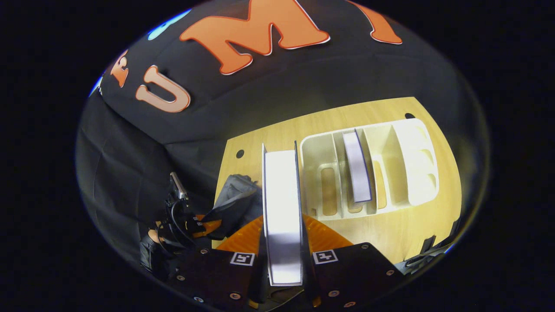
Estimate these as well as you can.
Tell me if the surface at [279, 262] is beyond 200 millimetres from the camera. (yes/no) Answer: no
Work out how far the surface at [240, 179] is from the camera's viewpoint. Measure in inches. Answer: roughly 23.9 inches
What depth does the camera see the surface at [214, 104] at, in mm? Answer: roughly 511 millimetres
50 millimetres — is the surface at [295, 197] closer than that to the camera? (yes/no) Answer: no
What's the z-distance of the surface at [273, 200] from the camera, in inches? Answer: roughly 4.8 inches
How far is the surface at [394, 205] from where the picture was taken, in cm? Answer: roughly 30.4 centimetres
